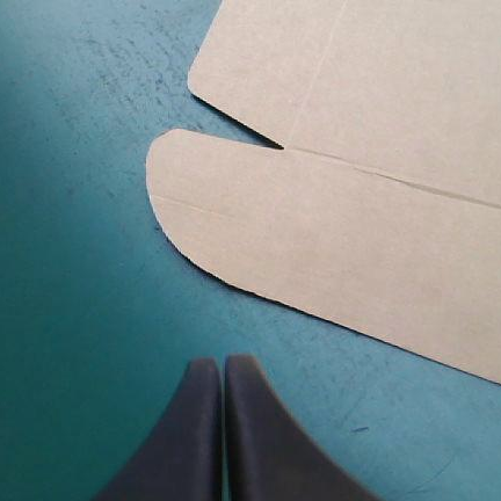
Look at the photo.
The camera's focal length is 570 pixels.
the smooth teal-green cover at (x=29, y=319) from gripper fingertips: 11.7 in
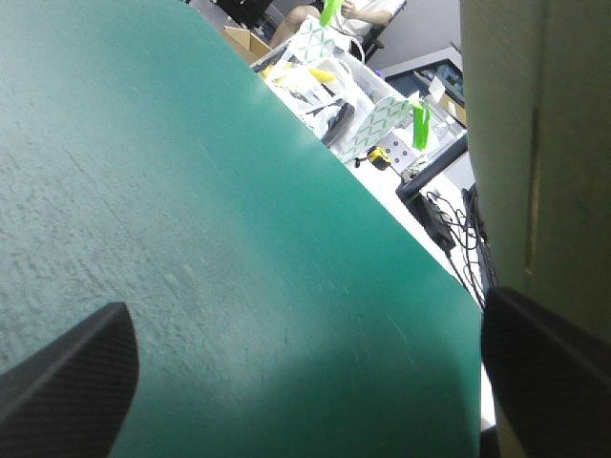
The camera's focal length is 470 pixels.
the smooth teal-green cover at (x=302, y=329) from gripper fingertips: 11.7 in
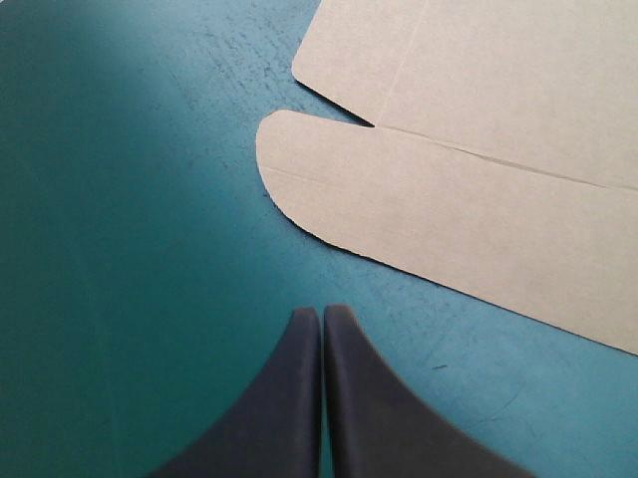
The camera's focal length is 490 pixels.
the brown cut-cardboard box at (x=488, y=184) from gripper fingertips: 10.2 in
